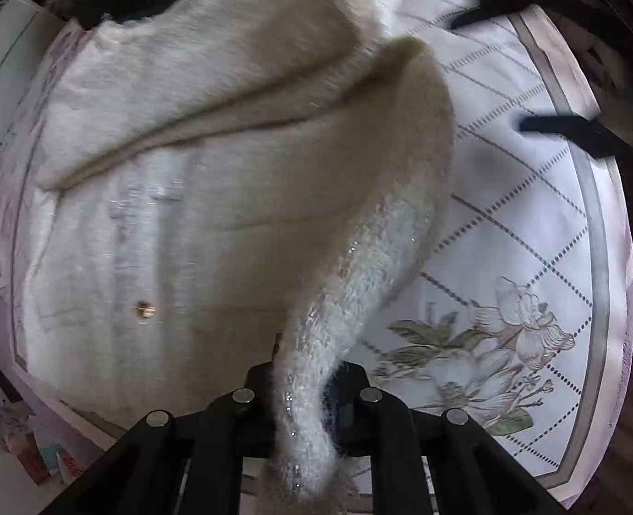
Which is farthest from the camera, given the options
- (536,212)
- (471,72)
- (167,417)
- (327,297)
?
(471,72)

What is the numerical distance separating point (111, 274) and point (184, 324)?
94mm

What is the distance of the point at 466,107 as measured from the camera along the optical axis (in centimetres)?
15.6

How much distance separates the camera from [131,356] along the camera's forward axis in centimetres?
18.2

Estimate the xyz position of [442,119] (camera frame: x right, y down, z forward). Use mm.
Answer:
(61, -66, 114)

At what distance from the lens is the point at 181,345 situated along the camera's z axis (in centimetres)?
17.6

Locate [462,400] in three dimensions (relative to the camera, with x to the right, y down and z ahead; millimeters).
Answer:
(84, 80, 129)

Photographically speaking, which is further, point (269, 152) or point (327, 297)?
point (269, 152)

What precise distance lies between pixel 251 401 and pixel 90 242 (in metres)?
0.24

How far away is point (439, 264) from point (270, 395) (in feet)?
0.39

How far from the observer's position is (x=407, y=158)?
11.2 cm

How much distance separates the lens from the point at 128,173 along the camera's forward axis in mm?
208

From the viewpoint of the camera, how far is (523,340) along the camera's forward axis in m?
0.14

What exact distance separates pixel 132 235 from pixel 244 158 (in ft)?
0.37

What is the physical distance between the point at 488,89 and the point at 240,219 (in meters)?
0.22

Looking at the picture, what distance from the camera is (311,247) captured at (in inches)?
6.69

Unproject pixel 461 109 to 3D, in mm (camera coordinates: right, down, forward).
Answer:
(102, -103, 157)

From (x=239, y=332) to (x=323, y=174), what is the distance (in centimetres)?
11.6

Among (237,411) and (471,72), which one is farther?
(471,72)

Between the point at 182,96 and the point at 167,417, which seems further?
the point at 182,96

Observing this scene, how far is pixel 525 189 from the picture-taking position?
0.477ft

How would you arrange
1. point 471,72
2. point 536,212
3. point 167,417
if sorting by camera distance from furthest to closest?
1. point 471,72
2. point 536,212
3. point 167,417

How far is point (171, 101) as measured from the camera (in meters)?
0.18
